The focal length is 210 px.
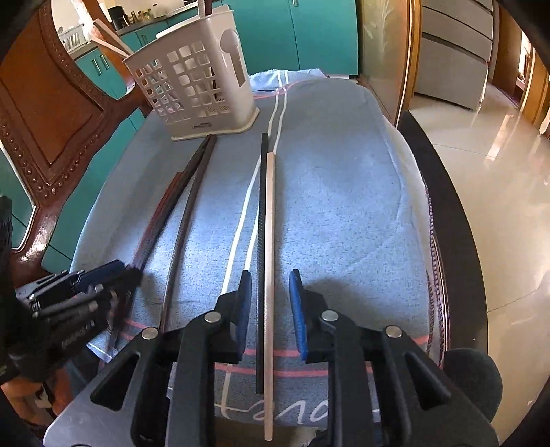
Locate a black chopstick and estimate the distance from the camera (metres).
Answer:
(262, 224), 0.169 metres

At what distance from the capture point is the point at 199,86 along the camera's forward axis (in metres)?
0.194

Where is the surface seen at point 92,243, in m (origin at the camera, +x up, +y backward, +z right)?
(-0.025, -0.194, -0.227)

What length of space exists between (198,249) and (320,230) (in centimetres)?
9.9

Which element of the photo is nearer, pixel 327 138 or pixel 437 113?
pixel 327 138

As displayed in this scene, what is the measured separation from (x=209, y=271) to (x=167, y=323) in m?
0.056

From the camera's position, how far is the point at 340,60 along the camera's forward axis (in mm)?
1097

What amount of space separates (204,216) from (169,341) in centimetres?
13.2

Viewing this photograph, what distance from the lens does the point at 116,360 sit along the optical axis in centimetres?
4.7

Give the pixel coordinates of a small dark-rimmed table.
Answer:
(457, 224)

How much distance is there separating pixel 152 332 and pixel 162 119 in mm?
286

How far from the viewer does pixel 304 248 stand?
0.151 meters

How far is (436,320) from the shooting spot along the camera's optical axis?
9.8 cm

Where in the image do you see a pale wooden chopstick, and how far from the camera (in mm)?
[270, 240], 157 mm

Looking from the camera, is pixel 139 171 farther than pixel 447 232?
No

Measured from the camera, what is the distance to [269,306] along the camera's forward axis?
0.133m

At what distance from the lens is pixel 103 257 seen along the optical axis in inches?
7.24

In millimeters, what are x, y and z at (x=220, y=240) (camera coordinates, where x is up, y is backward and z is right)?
(-14, -169, -43)

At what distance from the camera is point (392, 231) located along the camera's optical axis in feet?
0.453

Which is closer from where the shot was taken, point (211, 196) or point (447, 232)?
point (211, 196)
